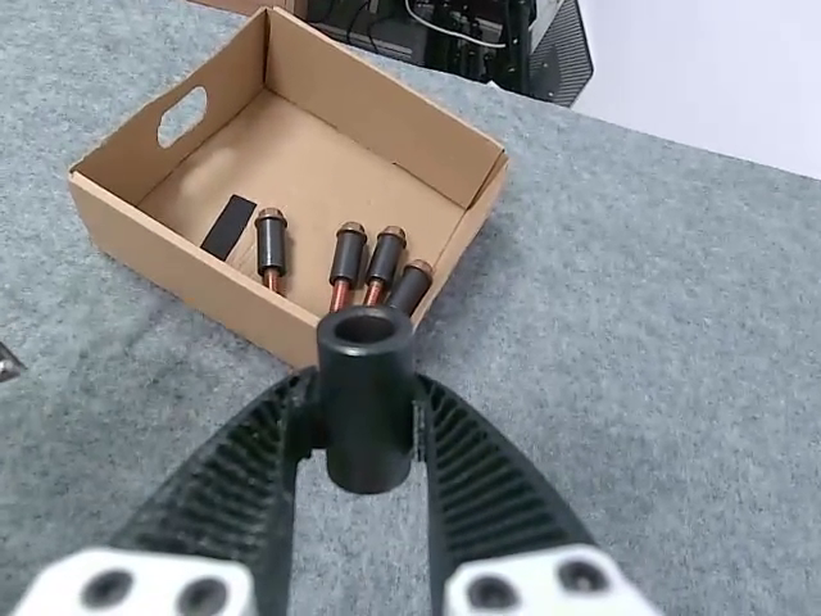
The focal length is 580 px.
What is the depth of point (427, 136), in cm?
39.9
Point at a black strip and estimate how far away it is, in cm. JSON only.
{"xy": [221, 240], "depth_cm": 37.1}
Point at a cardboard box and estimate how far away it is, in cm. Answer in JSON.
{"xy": [309, 134], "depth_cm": 42.6}
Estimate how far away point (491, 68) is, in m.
1.401
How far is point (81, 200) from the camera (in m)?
0.305
